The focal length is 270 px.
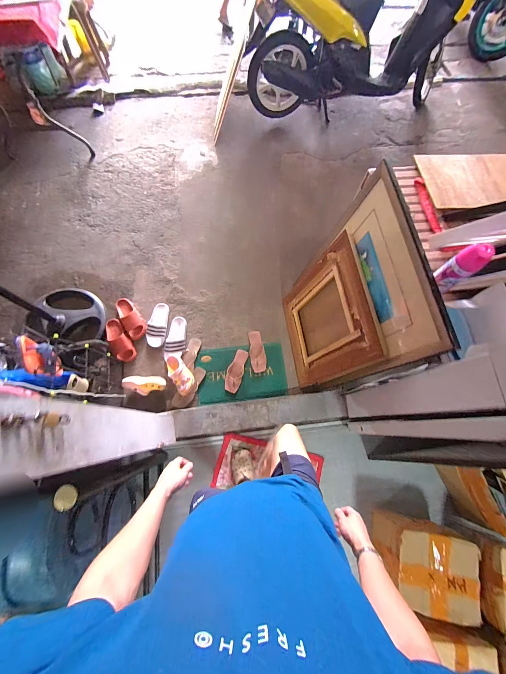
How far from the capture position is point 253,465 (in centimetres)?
133.2

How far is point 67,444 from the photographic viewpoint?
54.6 cm

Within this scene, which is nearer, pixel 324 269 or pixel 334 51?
pixel 324 269

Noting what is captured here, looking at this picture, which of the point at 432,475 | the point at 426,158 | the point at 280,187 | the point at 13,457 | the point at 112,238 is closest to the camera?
the point at 13,457

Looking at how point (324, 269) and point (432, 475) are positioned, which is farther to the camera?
point (432, 475)

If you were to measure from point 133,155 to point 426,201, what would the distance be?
6.801ft

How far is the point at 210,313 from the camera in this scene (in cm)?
162.2

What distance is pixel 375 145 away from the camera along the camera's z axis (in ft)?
7.182

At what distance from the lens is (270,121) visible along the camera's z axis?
7.030 ft

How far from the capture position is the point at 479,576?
1.038 metres

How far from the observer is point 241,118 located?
82.32 inches

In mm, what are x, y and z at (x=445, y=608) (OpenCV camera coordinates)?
(727, 1026, 1009)

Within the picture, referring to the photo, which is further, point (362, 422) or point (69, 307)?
point (69, 307)

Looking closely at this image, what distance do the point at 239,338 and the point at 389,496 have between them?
113.6cm

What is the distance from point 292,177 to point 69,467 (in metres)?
2.158

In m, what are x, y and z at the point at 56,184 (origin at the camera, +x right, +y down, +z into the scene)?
(-1.445, -1.120, 1.959)

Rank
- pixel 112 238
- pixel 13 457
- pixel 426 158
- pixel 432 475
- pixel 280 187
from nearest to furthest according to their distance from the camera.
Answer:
pixel 13 457
pixel 426 158
pixel 432 475
pixel 112 238
pixel 280 187

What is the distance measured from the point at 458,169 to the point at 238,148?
164.1cm

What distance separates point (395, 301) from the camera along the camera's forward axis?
35.95 inches

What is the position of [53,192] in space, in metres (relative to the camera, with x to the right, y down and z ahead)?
(-1.458, -1.057, 1.946)

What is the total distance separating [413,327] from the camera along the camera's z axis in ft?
2.762

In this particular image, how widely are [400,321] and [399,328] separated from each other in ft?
0.075

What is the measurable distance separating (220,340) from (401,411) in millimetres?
981
